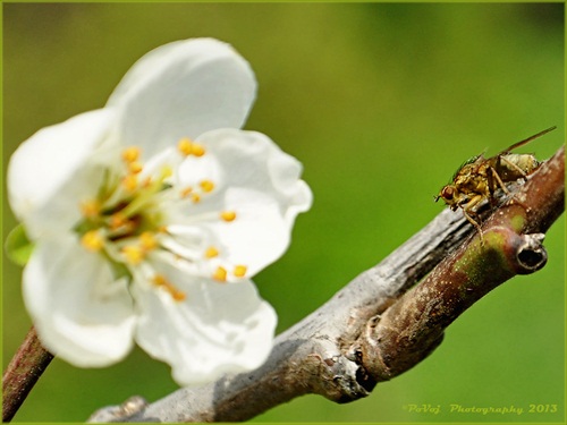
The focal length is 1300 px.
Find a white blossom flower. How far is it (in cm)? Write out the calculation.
Pixel: (158, 219)
Opposite edges: (120, 358), (199, 39)
Size in the image = √((199 − 120)² + (358 − 39)²) = 329 px
Real size ≈ 2.2 cm
Distance from the camera = focal length × real size ÷ size in the image = 1300 × 2.2 ÷ 329 = 8.7 cm
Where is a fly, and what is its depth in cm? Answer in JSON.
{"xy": [488, 178], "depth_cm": 9.2}
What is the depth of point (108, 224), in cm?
8.8
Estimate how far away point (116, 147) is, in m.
0.087
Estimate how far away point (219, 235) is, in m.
0.092
